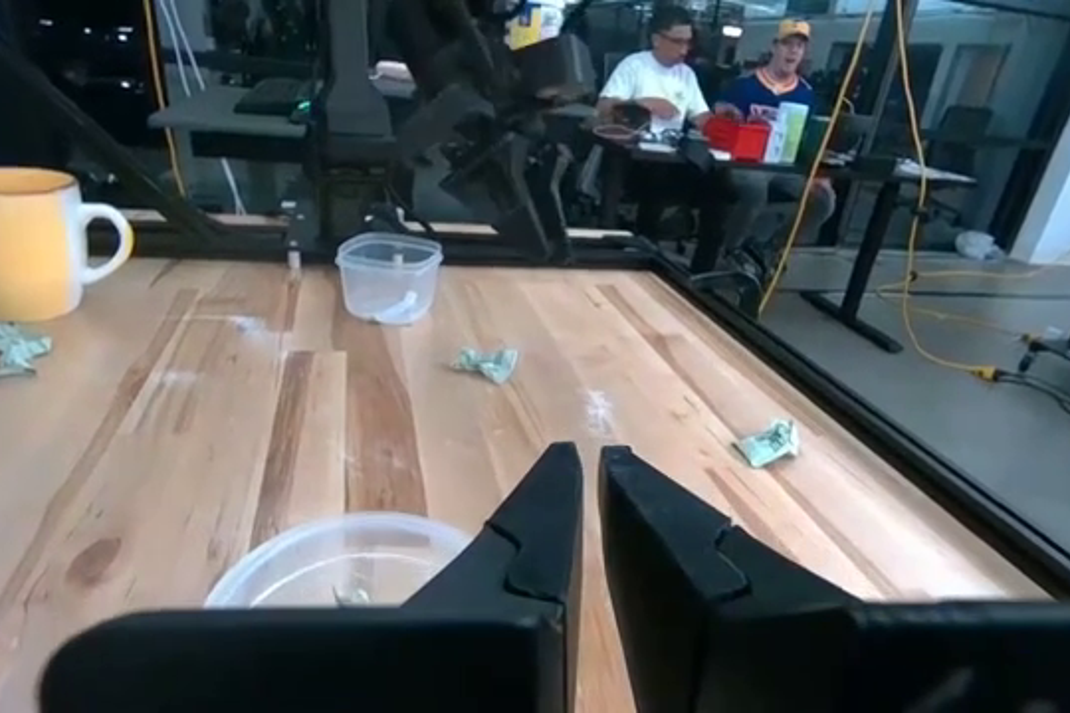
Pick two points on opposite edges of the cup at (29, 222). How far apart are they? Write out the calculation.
True span ≈ 12.1 cm
Edge pixels: (29, 169), (29, 319)
Span in pixels = 319 − 169 = 150 px
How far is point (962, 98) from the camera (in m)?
3.684
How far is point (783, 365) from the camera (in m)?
0.570
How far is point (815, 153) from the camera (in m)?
2.455
